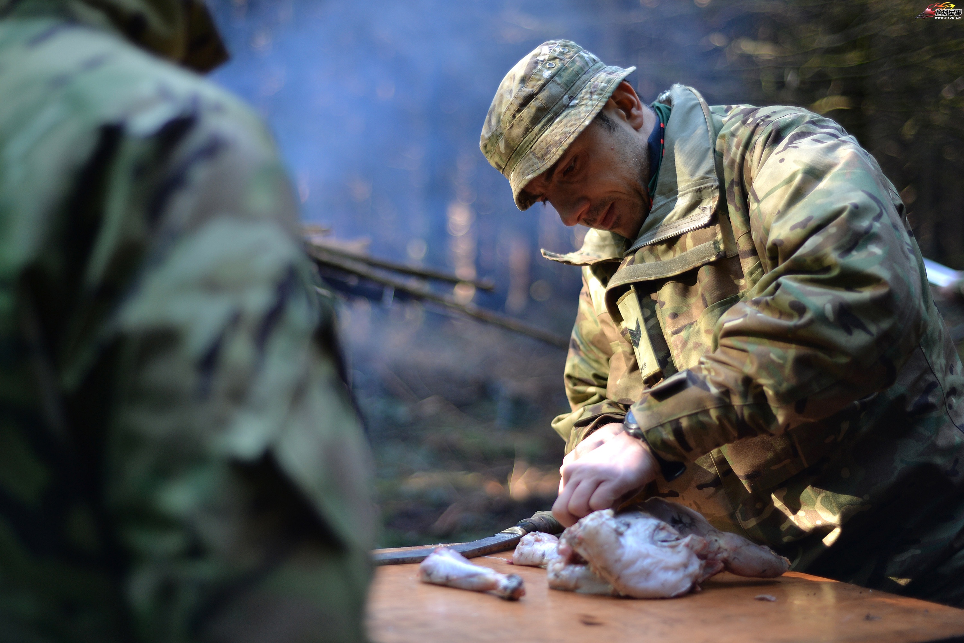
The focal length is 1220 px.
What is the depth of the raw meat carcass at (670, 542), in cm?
130.8
